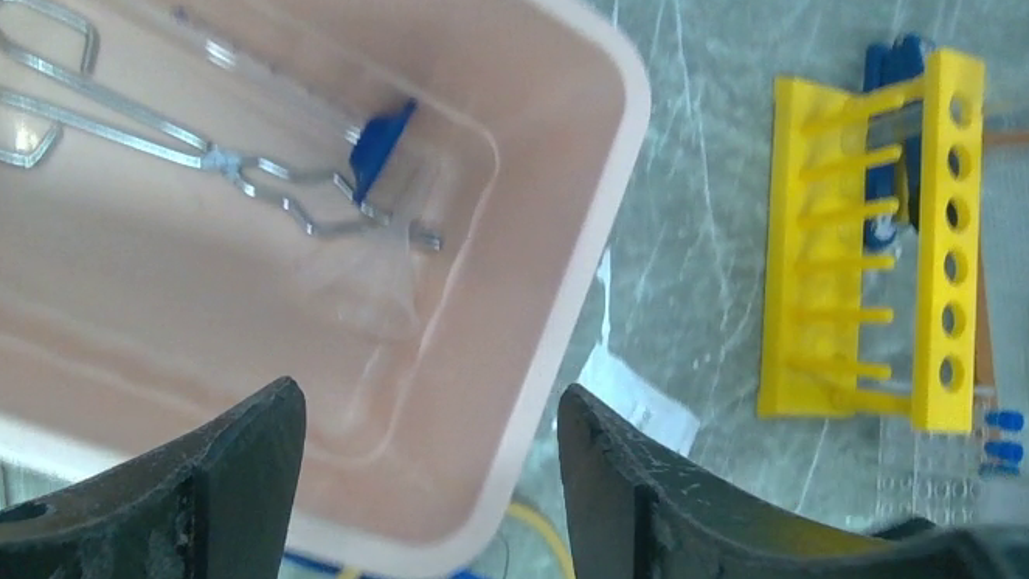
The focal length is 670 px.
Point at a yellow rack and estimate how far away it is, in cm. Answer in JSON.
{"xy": [814, 368], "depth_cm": 44.2}
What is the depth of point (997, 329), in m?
0.543
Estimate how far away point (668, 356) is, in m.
0.431
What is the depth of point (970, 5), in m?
0.543
